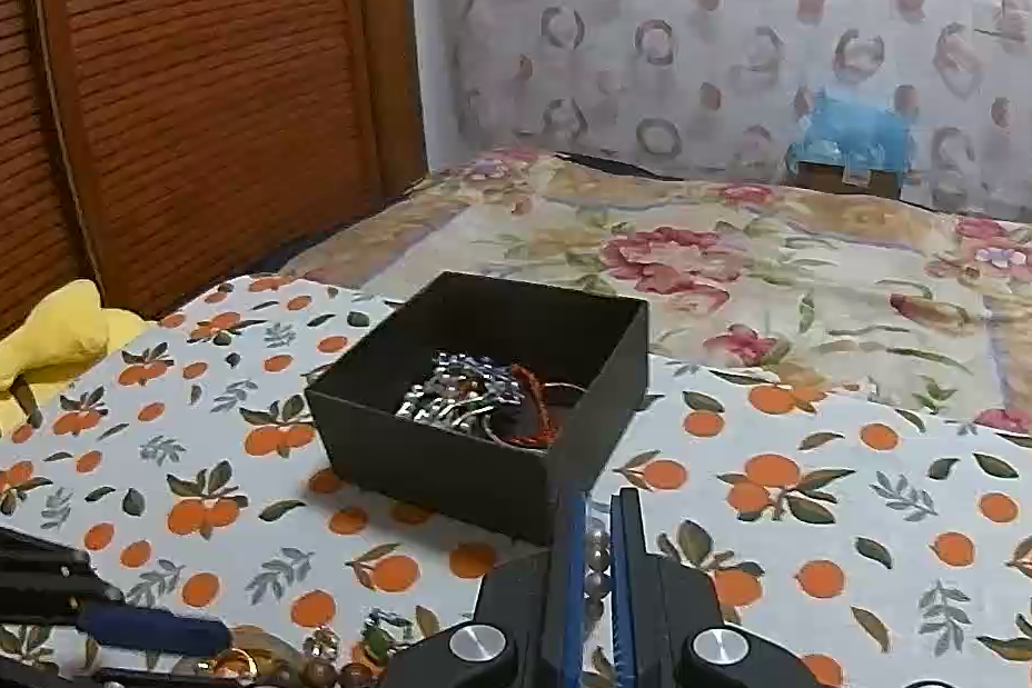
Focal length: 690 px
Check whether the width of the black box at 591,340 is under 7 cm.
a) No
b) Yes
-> a
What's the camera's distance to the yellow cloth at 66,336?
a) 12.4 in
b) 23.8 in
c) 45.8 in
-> b
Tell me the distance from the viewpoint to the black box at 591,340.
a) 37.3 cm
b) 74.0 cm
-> a
